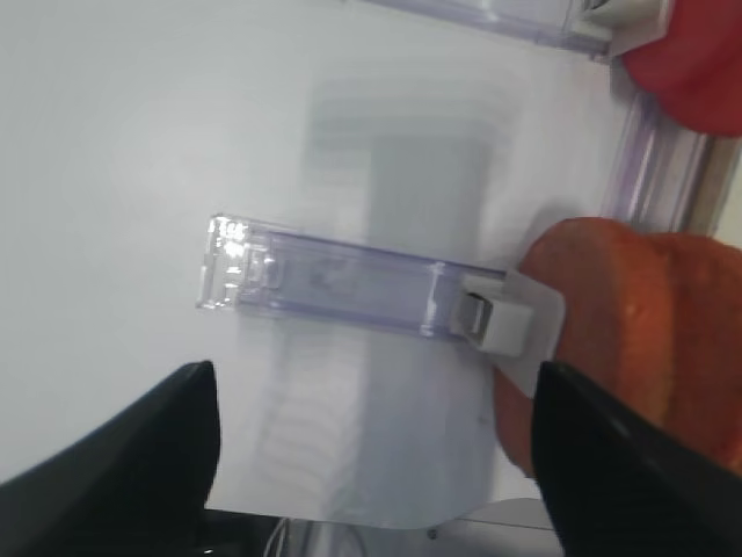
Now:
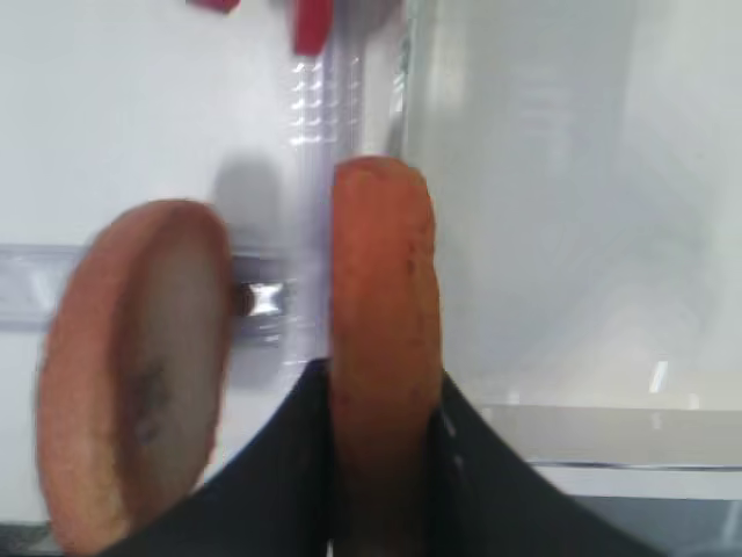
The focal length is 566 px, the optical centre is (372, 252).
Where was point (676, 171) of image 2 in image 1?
out of view
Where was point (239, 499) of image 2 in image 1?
on the gripper
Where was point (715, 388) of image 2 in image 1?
out of view
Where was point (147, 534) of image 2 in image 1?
on the gripper
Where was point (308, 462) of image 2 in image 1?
on the gripper
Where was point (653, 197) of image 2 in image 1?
out of view
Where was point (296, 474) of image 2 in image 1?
on the gripper
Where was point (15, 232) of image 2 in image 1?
[402, 237]
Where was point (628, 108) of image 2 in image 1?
out of view
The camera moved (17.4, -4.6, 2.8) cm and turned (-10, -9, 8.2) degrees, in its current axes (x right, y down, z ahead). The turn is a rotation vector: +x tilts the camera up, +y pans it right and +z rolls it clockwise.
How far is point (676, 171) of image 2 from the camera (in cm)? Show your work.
In image 1: out of view, so can't triangulate
Depth by eye ≈ 19.4 cm
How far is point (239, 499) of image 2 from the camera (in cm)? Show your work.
In image 1: it moves with the camera, so can't triangulate
Depth by eye ≈ 6.9 cm
